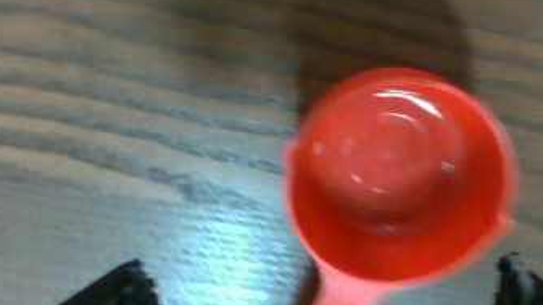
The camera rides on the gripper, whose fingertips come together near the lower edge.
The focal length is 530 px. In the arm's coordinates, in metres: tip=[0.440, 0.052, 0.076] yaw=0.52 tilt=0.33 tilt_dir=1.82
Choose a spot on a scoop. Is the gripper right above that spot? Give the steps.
Scoop: at (402, 176)
Spot straight below the gripper: (309, 198)
Gap right in the picture ≈ 0.031 m
Gap up in the picture ≈ 0.002 m
Picture right, in the arm's axes = (cos(yaw), sin(yaw)) = (cos(0.52), sin(0.52)) = (0.868, 0.497)
Picture up, in the arm's axes = (-sin(yaw), cos(yaw)) = (-0.497, 0.868)
Move = gap right × picture right + gap up × picture up = 0.031 × (0.868, 0.497) + 0.002 × (-0.497, 0.868) = (0.026, 0.017) m
New position = tip + move = (0.440, 0.052) + (0.026, 0.017) = (0.466, 0.069) m
Length of the move = √(0.026² + 0.017²) = 0.031 m
Lined up (within 0.02 m)? 0.031 ≥ 0.02, so no
